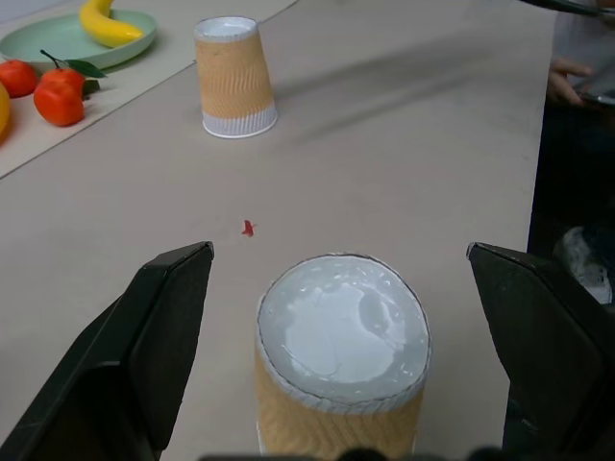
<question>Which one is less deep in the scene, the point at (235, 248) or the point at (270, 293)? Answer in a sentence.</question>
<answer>The point at (270, 293) is nearer.</answer>
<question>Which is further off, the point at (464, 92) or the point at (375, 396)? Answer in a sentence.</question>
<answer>The point at (464, 92) is more distant.</answer>
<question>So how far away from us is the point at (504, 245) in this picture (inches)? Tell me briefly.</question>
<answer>About 9.5 in from the camera.</answer>
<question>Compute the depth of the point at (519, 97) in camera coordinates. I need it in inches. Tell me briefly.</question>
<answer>14.8 in or so.</answer>
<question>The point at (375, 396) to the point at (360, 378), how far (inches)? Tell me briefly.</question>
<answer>~0.2 in</answer>
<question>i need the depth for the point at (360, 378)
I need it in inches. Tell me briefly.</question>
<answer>3.8 in from the camera.</answer>
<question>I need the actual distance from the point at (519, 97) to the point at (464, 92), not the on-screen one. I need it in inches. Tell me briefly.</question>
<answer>Around 2.1 in.</answer>
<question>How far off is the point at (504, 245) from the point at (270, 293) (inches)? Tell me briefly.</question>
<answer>Close to 7.2 in.</answer>
